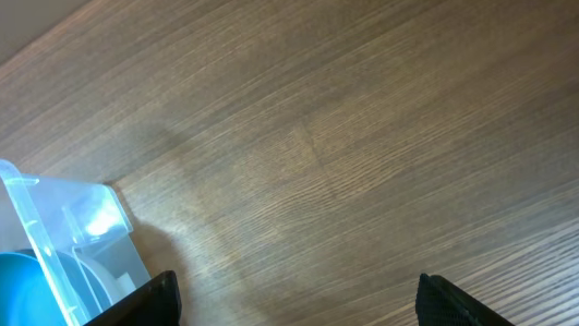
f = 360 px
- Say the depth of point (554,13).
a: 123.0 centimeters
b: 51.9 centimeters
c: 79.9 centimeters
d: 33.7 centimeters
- d: 33.7 centimeters
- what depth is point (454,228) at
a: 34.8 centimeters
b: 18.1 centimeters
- a: 34.8 centimeters
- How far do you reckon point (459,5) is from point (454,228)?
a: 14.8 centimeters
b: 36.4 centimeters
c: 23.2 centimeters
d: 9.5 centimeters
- c: 23.2 centimeters
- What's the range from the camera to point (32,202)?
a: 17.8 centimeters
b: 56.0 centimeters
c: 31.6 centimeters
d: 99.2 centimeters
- c: 31.6 centimeters
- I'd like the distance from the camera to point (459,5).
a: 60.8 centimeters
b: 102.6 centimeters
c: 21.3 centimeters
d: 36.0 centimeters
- d: 36.0 centimeters
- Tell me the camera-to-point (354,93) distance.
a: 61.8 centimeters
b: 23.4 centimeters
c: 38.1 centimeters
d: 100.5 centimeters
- c: 38.1 centimeters
